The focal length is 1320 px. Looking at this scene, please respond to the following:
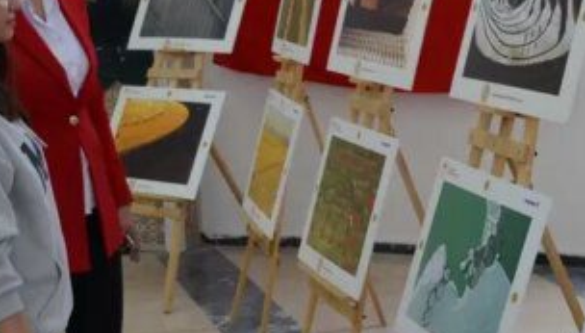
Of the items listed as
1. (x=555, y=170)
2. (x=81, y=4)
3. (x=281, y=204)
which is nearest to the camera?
(x=81, y=4)

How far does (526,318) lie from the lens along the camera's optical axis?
4731mm

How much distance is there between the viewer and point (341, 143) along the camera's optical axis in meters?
3.82

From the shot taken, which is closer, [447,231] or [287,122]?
[447,231]

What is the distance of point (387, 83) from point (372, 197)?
0.44 metres

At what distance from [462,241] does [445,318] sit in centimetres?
18

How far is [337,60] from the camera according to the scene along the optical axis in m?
4.18

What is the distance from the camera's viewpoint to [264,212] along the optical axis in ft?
15.1

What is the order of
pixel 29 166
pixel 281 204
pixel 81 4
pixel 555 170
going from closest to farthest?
pixel 29 166 → pixel 81 4 → pixel 281 204 → pixel 555 170

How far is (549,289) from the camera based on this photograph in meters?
5.10

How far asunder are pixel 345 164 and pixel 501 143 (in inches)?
32.9

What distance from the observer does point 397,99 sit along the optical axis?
5.83 m

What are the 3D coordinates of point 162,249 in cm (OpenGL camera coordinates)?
(-59, -38, -619)

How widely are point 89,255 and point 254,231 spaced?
1.87m

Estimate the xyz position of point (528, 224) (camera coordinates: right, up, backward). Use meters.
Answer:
(0.49, -0.12, -2.71)

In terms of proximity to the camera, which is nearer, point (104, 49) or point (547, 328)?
point (547, 328)

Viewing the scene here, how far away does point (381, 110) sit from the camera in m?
3.90

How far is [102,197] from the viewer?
2.86 metres

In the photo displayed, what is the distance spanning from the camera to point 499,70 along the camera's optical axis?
313 centimetres

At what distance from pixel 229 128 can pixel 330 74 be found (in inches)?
25.7

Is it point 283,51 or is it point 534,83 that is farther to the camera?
point 283,51

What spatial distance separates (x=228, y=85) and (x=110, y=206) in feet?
10.8

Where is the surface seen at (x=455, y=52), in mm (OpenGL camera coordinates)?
(678, 475, -5477)
